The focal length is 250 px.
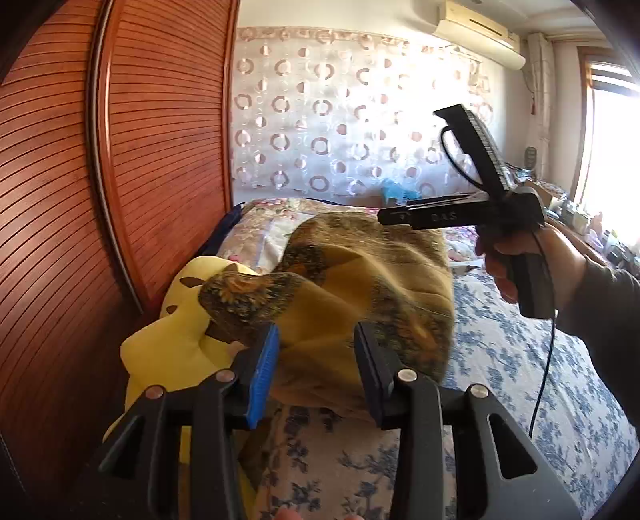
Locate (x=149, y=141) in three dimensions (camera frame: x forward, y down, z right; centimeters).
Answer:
(46.3, -31.9, -43.5)

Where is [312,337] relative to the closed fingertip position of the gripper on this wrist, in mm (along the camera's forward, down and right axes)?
(32, 14, -4)

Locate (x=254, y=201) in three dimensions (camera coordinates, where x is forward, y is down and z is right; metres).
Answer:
(1.256, -0.346, -0.341)

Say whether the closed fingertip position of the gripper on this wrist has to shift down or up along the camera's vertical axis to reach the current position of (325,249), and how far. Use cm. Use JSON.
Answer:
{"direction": "up", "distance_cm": 5.2}

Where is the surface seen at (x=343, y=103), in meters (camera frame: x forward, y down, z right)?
(1.542, -1.211, 0.190)

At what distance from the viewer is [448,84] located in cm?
134.1

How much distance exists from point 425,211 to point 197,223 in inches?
32.35

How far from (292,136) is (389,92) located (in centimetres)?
83.4

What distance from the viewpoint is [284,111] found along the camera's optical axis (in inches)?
62.62

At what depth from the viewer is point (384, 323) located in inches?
7.47

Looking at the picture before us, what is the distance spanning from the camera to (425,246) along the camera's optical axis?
12.46 inches

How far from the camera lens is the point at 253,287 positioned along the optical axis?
17.4cm

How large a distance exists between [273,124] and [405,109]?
103.4cm

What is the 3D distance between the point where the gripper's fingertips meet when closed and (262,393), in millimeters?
56

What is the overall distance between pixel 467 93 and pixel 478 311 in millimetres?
2058

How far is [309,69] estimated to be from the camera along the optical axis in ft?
4.576

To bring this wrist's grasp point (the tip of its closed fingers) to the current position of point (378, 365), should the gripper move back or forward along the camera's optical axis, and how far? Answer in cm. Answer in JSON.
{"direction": "back", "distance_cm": 4.7}

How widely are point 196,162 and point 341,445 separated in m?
0.885

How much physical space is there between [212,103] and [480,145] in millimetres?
954

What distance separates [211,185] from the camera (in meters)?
0.881

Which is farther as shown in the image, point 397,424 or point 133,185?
point 133,185

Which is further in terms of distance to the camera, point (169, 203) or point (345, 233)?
point (169, 203)

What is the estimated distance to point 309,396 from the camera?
182 mm

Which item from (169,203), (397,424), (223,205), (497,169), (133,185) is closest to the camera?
(397,424)

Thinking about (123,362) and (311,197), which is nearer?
(123,362)

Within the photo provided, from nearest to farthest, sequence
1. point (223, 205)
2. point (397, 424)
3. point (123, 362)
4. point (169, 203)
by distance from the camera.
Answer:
point (397, 424) → point (123, 362) → point (169, 203) → point (223, 205)

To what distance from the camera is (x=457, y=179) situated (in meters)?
1.768
